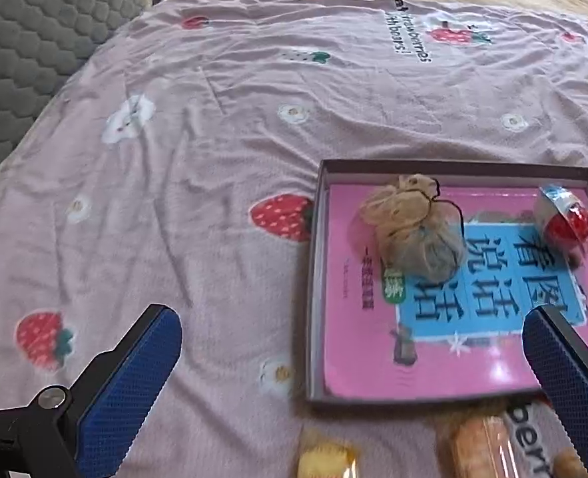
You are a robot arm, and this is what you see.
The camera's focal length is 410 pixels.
Could you estimate how far the shallow dark box at (x=455, y=170) is from the camera? No need to be exact. Spell it out.
=> thirty-eight centimetres
what is the distance from camera to pixel (x=288, y=361) minus the distance to the cracker pack at (x=485, y=473)
No need to be exact. Spell it out.
=> nine centimetres
Estimate depth: the red-and-white wrapped candy at (x=565, y=216). No need to be exact. Spell it out.
=> thirty centimetres
How far apart are the cracker pack at (x=485, y=473) and the red-and-white wrapped candy at (x=565, y=216) in real space, point to point? No need to be exact. Spell it out.
=> twenty-two centimetres
